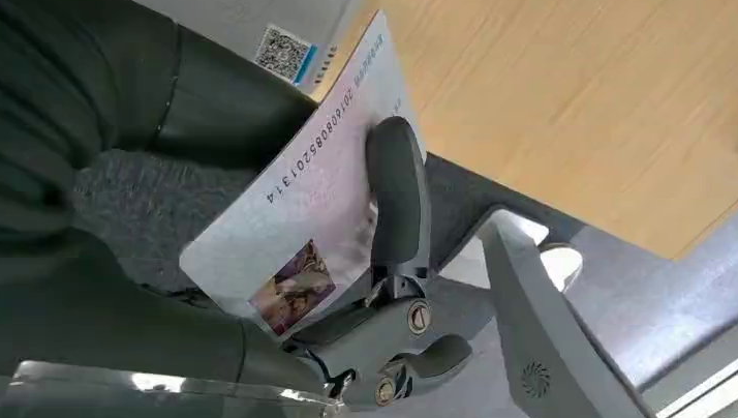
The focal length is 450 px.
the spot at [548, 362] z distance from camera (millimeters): 1139
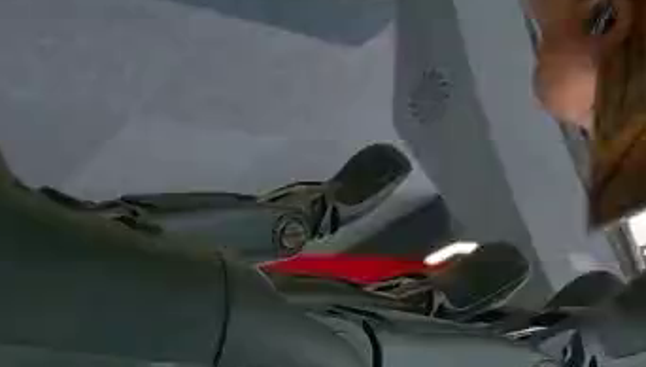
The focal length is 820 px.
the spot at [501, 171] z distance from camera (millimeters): 1227
